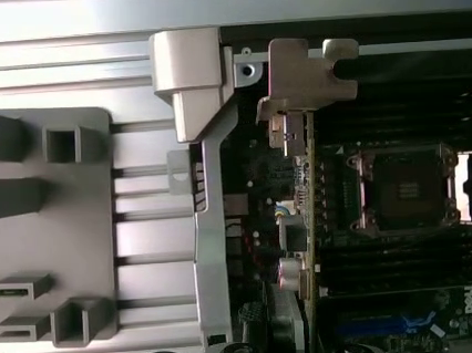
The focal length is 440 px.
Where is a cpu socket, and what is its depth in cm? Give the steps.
Location: (407, 186)
Endpoints: (359, 193), (454, 186)
Size in the image = √((454 − 359)² + (193 − 186)²) = 95 px
True size ≈ 8.2 cm
Depth = focal length × true size / size in the image = 440 × 8.2 / 95 = 38.0 cm
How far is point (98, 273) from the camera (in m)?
0.389
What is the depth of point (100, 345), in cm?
39.8
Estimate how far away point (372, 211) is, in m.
0.373
